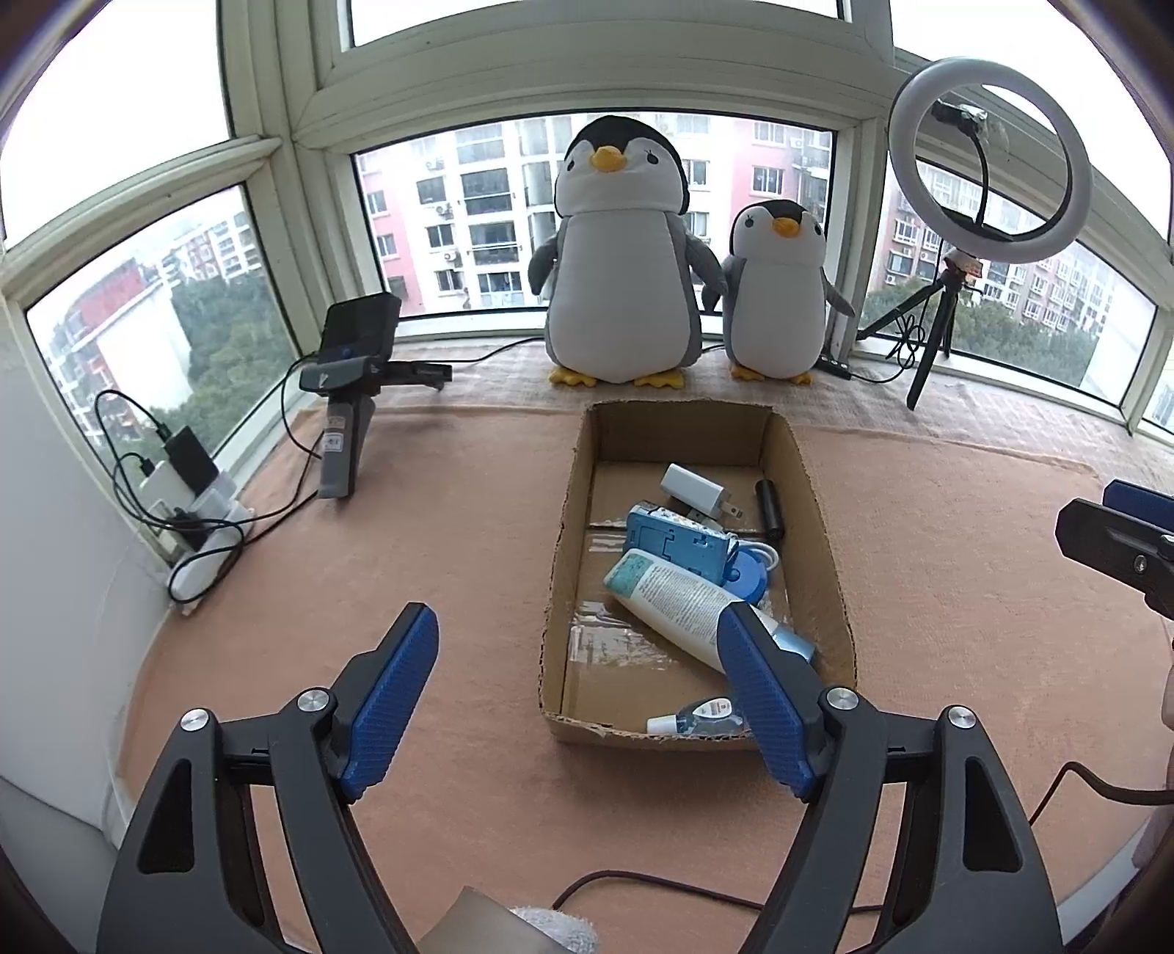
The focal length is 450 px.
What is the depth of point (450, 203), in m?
0.52
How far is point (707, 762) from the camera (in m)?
0.22
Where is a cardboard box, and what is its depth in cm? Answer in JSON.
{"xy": [609, 674], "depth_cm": 26.4}
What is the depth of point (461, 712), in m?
0.26
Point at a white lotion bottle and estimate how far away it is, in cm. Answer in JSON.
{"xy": [670, 597], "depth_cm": 26.8}
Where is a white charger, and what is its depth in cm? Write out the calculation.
Location: (690, 488)
Endpoints: (664, 475), (742, 514)
Span in pixels = sqrt((742 - 664)**2 + (514 - 475)**2) = 87 px
Physical span ~ 6.7 cm
Depth = focal length * physical span / span in pixels = 450 * 6.7 / 87 = 34.7 cm
